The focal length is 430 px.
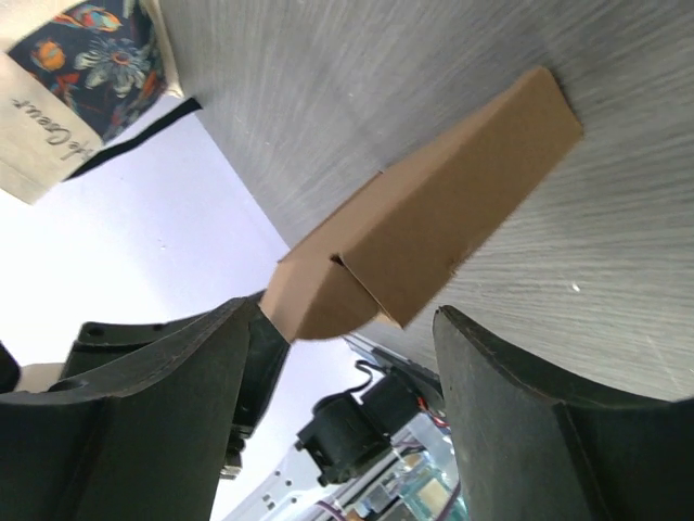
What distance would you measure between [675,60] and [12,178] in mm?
509

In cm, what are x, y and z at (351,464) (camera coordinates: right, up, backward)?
(0.4, -22.1, -45.9)

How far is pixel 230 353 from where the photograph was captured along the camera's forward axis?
4.88 inches

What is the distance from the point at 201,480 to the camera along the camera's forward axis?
100 mm

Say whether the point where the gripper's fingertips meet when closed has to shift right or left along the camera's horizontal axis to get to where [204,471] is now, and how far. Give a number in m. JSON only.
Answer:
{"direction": "left", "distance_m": 0.032}

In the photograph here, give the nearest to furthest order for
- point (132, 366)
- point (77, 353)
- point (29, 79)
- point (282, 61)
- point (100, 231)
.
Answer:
point (132, 366), point (77, 353), point (282, 61), point (29, 79), point (100, 231)

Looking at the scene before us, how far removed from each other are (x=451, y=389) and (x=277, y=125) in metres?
0.304

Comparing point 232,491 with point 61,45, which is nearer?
point 61,45

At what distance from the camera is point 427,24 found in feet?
0.494

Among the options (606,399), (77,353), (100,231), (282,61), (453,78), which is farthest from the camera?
(100,231)

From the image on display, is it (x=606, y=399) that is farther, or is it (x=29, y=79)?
(x=29, y=79)

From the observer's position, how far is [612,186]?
129mm

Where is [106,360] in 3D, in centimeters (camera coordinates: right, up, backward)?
(-11.9, -5.0, -20.7)

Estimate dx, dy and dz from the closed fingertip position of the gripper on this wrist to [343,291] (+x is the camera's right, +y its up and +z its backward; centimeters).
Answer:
(0.1, 1.0, 4.1)

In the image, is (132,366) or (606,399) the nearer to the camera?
(606,399)

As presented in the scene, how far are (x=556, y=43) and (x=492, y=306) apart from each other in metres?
0.157

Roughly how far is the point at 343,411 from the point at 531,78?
0.440 metres

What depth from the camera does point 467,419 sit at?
4.15 inches

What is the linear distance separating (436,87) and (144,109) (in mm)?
505

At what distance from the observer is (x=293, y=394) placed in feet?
2.601

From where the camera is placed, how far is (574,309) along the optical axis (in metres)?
0.182

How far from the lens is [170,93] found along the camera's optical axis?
0.632 metres

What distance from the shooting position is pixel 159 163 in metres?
0.714

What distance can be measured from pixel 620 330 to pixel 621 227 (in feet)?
0.173

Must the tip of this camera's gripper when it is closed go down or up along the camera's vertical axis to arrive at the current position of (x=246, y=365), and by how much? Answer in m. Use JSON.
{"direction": "down", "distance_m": 0.039}

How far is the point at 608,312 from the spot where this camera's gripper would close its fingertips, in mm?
106

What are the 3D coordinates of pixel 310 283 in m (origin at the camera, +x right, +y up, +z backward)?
(-0.011, -0.007, -0.119)
